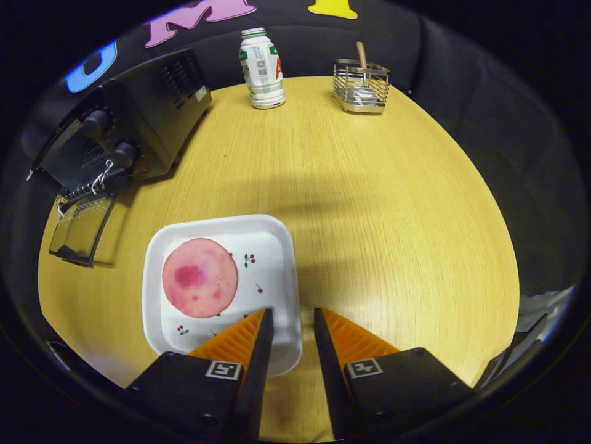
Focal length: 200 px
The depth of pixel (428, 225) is 0.18 m.
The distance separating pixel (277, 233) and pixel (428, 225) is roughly 0.16 m.
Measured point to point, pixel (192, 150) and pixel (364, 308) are 0.34 m apart.
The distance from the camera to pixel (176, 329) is 0.15 m.
